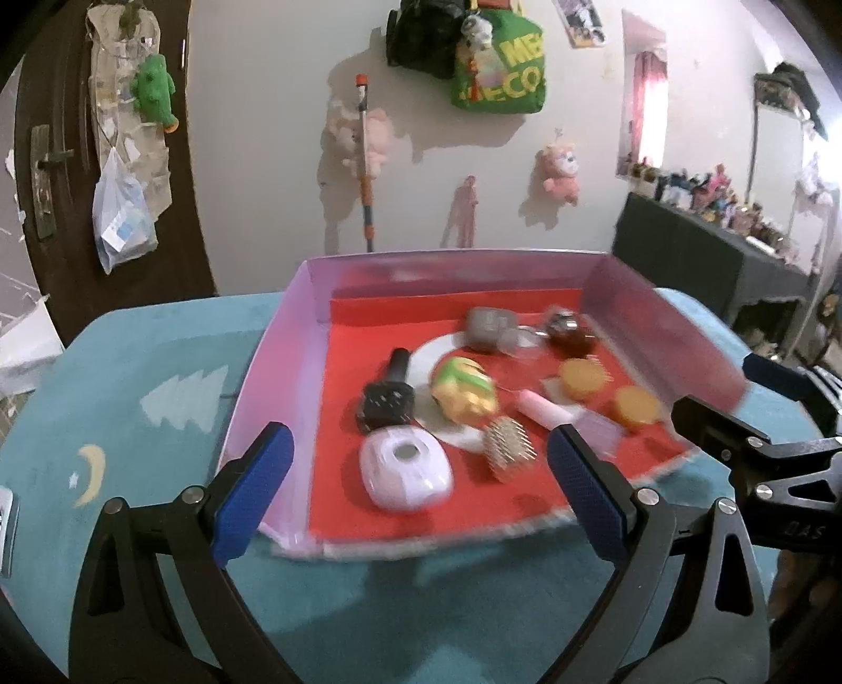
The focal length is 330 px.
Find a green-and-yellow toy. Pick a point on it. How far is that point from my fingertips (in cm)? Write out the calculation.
Where the fingertips would meet: pixel (417, 420), depth ≈ 13.1 cm
Green-and-yellow toy: pixel (463, 390), depth ≈ 19.4 cm
Forward = object depth - fingertip depth = 19.4 - 13.1 = 6.3 cm
Right of the fingertips ≈ 2.8 cm
Down from the fingertips ≈ -0.2 cm
Total distance = sqrt(forward^2 + right^2 + down^2) = sqrt(6.3^2 + 2.8^2 + (-0.2)^2) = 6.9 cm
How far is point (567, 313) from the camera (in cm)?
26.8
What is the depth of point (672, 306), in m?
0.219
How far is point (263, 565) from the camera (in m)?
0.126
